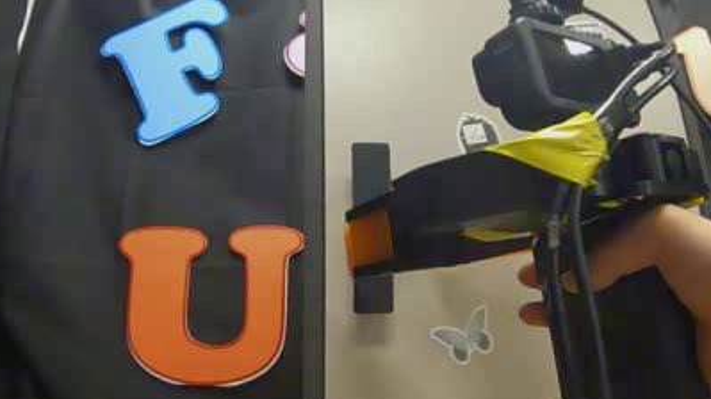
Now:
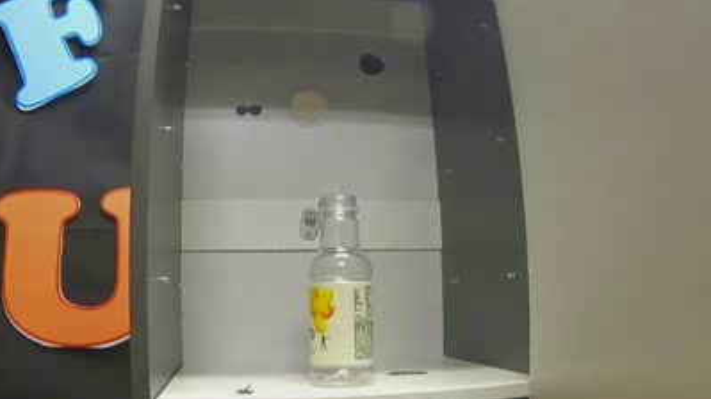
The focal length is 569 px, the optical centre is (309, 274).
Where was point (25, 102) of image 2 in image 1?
[146, 136]
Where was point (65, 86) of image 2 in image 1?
[186, 121]
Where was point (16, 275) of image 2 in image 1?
[141, 311]
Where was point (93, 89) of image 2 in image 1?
[217, 125]
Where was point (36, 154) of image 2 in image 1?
[160, 189]
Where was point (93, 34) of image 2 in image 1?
[213, 68]
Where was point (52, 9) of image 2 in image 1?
[169, 42]
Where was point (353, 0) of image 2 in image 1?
hidden
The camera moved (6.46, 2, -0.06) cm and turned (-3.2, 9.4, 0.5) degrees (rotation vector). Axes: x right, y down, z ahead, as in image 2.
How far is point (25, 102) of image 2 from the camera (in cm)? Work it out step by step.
In image 1: (146, 136)
Lens distortion: too large to triangulate
Depth by eye ≈ 90.4 cm
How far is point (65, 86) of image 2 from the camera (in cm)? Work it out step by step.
In image 1: (186, 121)
Lens distortion: too large to triangulate
Depth by eye ≈ 91.9 cm
